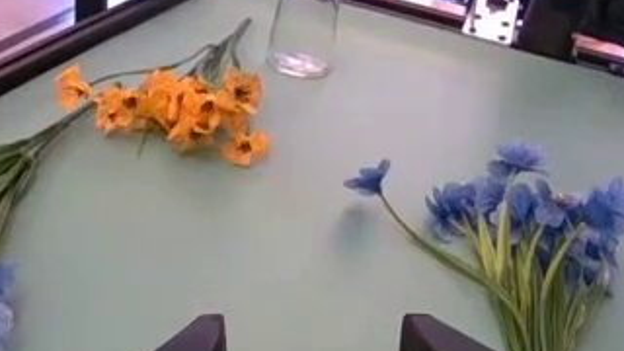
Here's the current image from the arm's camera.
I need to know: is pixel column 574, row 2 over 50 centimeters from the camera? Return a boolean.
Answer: true
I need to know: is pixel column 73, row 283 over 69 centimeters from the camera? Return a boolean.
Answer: false
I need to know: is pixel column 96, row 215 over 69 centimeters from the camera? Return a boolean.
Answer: false
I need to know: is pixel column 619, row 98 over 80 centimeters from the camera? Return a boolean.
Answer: false
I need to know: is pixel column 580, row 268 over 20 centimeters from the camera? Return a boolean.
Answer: true
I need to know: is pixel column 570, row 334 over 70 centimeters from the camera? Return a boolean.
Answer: false
